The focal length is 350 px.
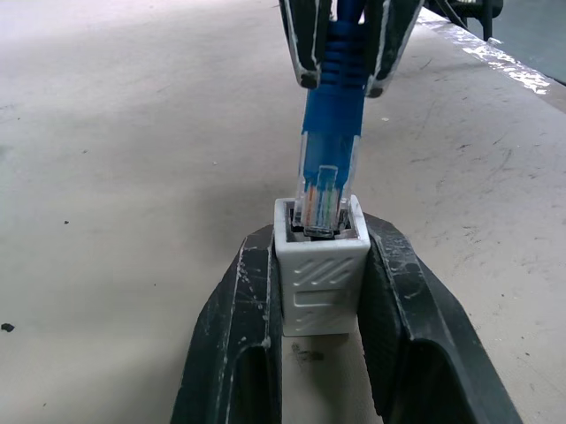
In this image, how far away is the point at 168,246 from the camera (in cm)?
11.4

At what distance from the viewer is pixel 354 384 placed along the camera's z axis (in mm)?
84

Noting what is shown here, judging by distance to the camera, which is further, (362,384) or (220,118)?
(220,118)

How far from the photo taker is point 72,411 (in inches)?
3.18

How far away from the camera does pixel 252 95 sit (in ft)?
0.610

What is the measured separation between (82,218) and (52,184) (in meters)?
0.030

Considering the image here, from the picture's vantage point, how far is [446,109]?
17.2cm

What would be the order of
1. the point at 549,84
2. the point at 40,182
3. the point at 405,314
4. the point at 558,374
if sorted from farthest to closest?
the point at 549,84
the point at 40,182
the point at 558,374
the point at 405,314

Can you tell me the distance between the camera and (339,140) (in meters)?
0.068

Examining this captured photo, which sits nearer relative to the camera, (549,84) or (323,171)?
(323,171)

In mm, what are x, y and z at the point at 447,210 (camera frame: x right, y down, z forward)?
(58, -1, 123)

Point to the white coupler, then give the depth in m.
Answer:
(321, 273), 0.078 m

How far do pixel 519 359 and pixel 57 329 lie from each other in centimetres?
12.2

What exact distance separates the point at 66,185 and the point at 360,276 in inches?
4.86

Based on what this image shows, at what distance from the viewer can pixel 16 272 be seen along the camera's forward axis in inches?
4.31

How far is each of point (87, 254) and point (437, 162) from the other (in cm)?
13.5

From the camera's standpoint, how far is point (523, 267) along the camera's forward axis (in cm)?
10.5

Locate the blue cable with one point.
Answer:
[334,115]

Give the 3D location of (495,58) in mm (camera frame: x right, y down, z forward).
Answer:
(132, -96, 213)
